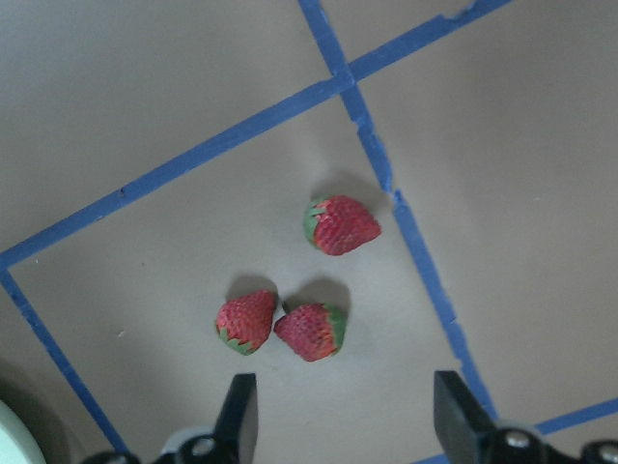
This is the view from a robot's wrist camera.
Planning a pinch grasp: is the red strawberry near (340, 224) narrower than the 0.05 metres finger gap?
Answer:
yes
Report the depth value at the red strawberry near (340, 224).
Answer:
0.221 metres
